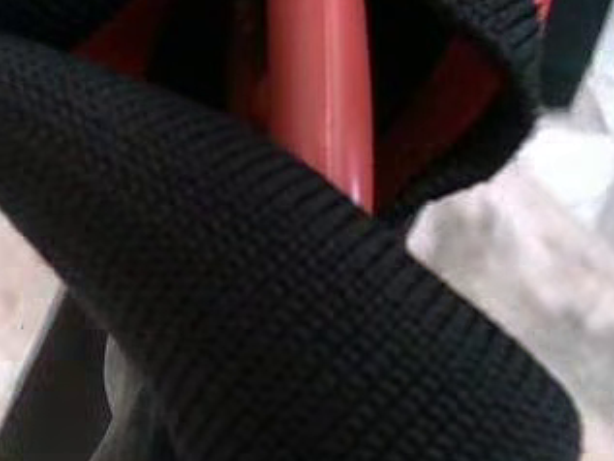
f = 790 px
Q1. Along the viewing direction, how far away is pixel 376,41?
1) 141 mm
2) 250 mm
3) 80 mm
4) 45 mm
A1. 3

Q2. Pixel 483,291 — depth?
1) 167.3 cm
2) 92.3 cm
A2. 2

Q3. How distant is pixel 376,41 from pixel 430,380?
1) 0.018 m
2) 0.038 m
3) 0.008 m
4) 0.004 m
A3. 2

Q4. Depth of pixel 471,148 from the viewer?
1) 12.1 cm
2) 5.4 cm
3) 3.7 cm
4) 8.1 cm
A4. 4

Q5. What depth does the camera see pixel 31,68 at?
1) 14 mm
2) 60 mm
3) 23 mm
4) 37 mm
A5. 2

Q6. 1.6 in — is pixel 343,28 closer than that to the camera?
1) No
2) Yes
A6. 1

